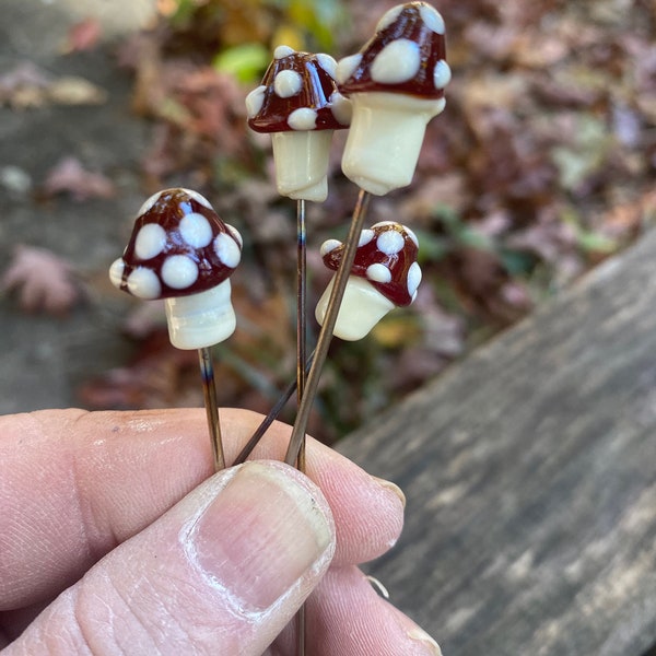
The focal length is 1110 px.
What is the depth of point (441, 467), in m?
0.19
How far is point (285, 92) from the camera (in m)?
0.13
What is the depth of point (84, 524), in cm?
16.2
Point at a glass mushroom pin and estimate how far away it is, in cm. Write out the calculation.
Position in the image: (186, 278)
Edges: (164, 190), (223, 466)
Size in the image = sqrt((223 - 164)^2 + (466 - 190)^2) = 282 px
Actual size ≈ 3.2 cm
Distance from the camera = focal length * actual size / size in the image = 1110 * 3.2 / 282 = 12.6 cm
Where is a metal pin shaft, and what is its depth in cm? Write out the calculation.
Position in the image: (328, 327)
Edges: (289, 463), (365, 191)
Size in the image = sqrt((365 - 289)^2 + (463 - 191)^2) = 282 px
Actual size ≈ 3.4 cm
Distance from the camera = focal length * actual size / size in the image = 1110 * 3.4 / 282 = 13.4 cm
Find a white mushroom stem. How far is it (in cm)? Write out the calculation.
Position in the image: (386, 139)
Edges: (362, 188), (408, 95)
Size in the image = sqrt((408 - 362)^2 + (188 - 95)^2) = 104 px
Actual size ≈ 1.2 cm
Distance from the camera = focal length * actual size / size in the image = 1110 * 1.2 / 104 = 12.8 cm
